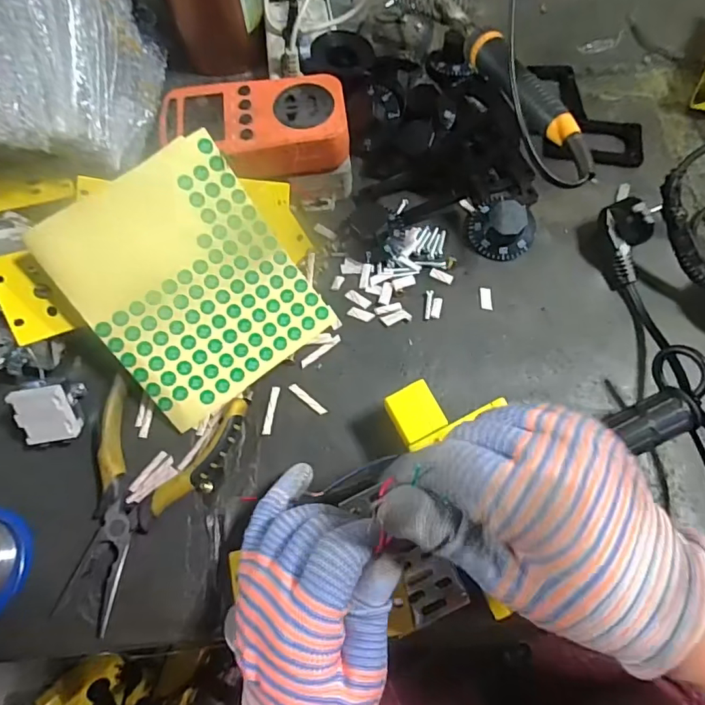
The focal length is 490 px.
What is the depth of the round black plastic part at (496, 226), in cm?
36.4
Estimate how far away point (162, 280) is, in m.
0.32
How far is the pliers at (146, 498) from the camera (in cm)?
30.3
